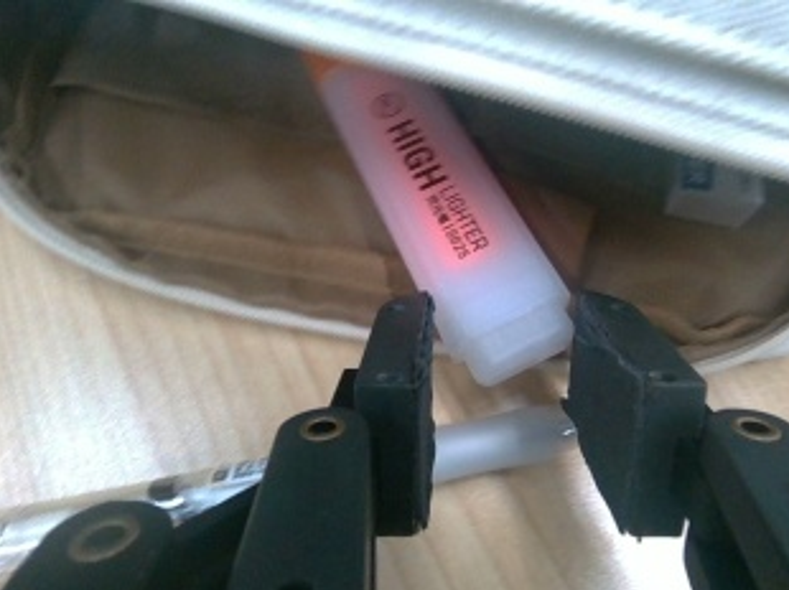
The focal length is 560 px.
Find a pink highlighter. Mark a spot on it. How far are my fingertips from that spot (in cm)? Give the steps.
Where the fingertips would meet: pixel (498, 336), depth ≈ 11.2 cm
Pink highlighter: pixel (451, 217), depth ≈ 9.9 cm
Ahead = object depth − fingertip depth = 9.9 − 11.2 = -1.3 cm
Right of the fingertips ≈ -0.9 cm
Down from the fingertips ≈ -2.2 cm
Distance = √(ahead² + right² + down²) = √((-1.3)² + (-0.9)² + (-2.2)²) = 2.7 cm
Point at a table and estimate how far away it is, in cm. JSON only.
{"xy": [69, 370], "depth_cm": 12.6}
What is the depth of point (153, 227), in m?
0.13
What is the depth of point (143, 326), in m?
0.13
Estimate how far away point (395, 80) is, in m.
0.11
